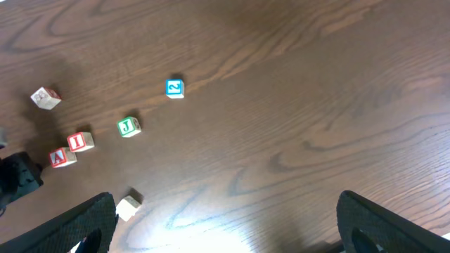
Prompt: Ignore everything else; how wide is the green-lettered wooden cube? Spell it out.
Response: four centimetres

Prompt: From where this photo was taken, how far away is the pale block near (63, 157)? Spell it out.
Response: forty-two centimetres

